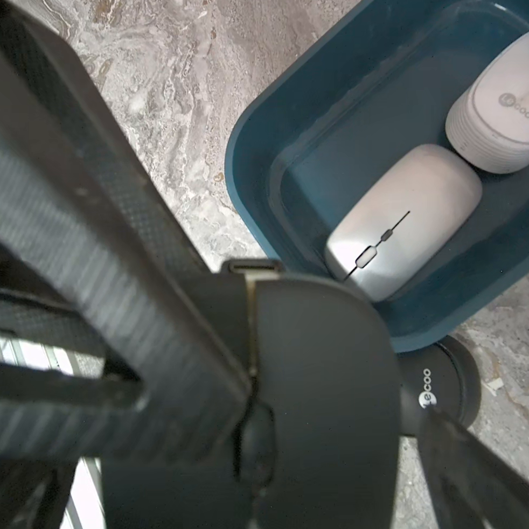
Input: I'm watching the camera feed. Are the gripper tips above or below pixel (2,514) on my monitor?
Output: The gripper tips appear above pixel (2,514) in the photo.
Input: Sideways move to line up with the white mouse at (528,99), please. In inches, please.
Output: My estimate is 6.6 inches to the right.
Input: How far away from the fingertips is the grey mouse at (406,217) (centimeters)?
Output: The gap is 17.9 centimeters.
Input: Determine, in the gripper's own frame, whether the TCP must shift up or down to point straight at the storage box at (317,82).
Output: It's up.
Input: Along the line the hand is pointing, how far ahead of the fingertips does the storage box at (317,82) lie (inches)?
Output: Still 7.8 inches.
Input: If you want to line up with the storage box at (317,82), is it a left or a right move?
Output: Confirmed: right.
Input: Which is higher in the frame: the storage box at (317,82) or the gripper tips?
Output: The storage box at (317,82) is higher in the frame.
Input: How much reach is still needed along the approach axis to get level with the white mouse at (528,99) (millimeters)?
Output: Still 164 millimeters.
